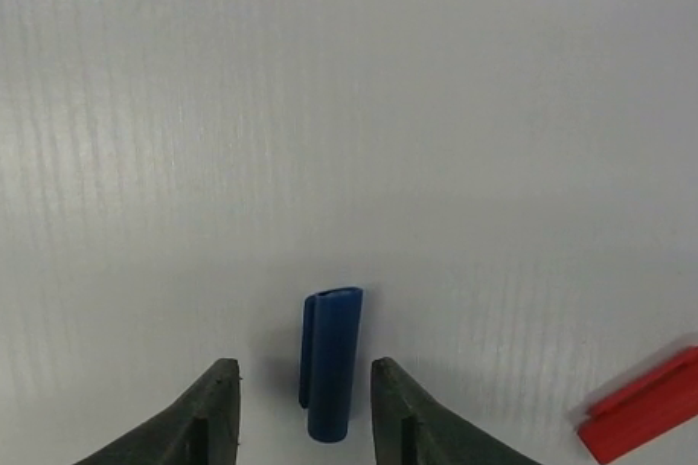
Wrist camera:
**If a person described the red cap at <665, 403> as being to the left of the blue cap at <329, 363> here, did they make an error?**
yes

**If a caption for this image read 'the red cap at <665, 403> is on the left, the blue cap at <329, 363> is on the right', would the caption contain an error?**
yes

